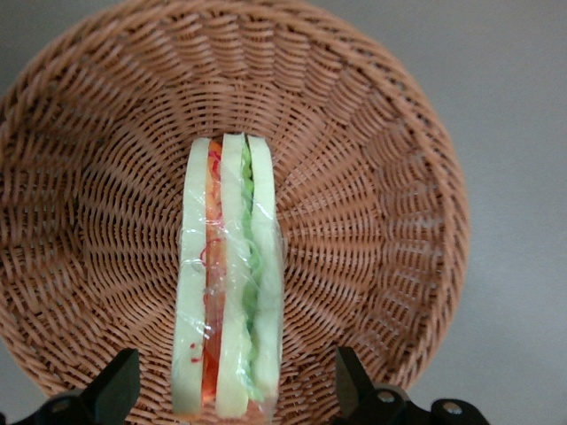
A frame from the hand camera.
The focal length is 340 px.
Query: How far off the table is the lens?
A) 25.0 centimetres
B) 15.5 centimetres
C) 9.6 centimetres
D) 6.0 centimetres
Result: A
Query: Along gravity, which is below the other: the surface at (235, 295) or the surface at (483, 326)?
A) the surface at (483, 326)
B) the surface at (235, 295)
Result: A
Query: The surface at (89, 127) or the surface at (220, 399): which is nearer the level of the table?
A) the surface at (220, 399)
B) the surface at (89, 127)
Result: B
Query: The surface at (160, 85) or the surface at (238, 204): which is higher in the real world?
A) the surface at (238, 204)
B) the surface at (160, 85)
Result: A
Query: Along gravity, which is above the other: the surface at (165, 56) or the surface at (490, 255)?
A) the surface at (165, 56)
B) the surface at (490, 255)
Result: A
